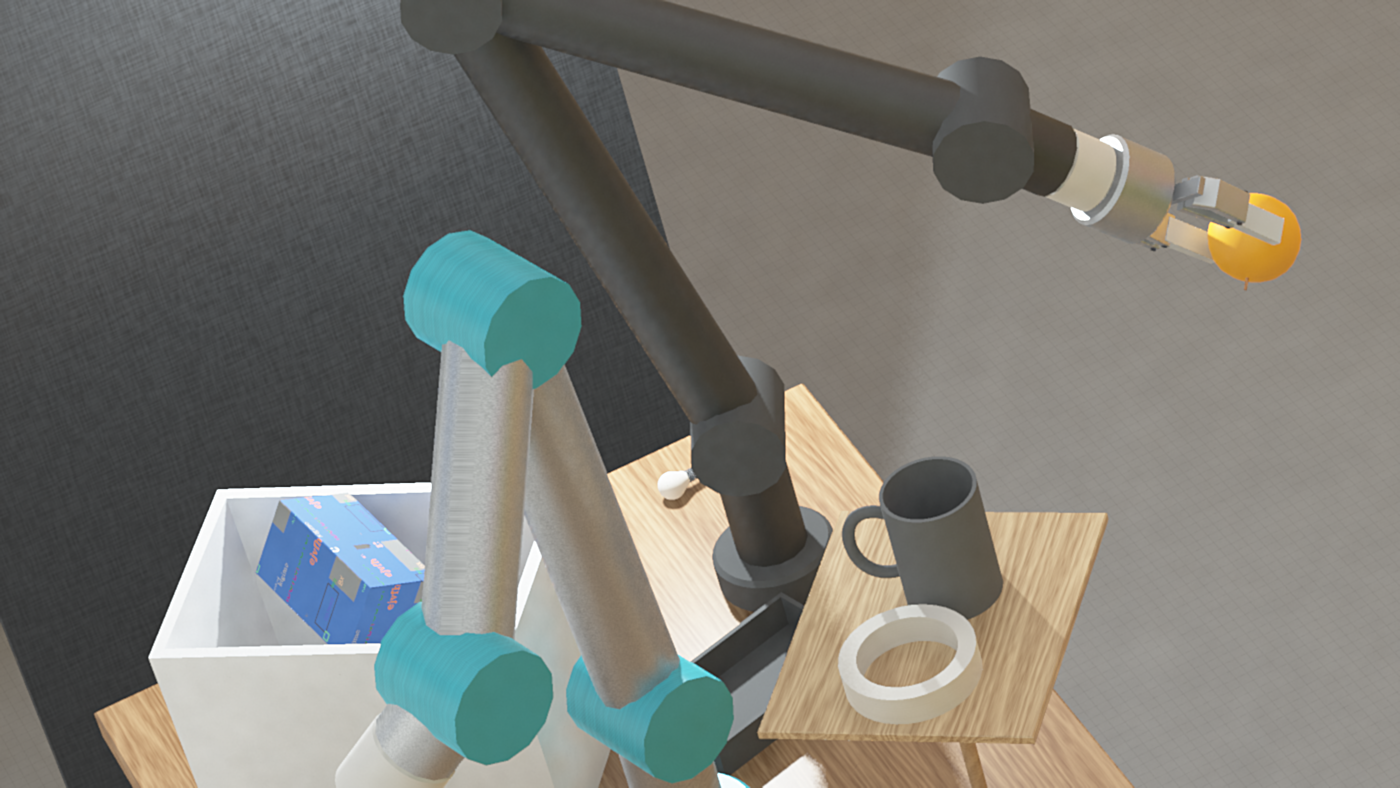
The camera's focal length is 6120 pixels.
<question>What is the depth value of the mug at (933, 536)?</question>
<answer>4.45 m.</answer>
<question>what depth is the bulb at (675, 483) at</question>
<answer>5.15 m.</answer>
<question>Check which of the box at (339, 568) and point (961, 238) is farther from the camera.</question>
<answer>Point (961, 238).</answer>
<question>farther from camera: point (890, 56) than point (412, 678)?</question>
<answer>Yes.</answer>
